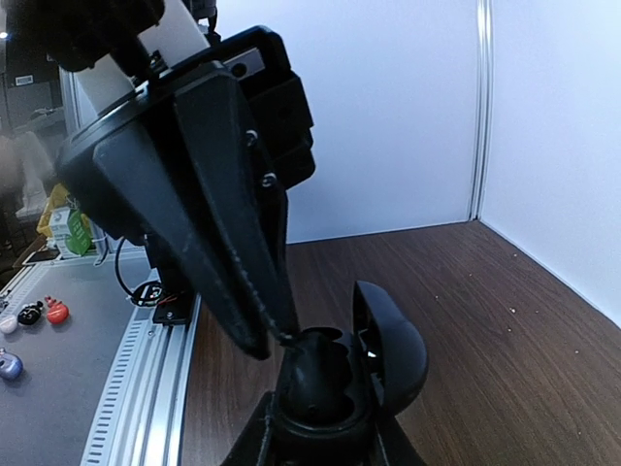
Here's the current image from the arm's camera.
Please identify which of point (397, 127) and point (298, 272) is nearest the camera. point (298, 272)
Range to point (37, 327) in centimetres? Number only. 46.2
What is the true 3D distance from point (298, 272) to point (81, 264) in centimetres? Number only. 56.2
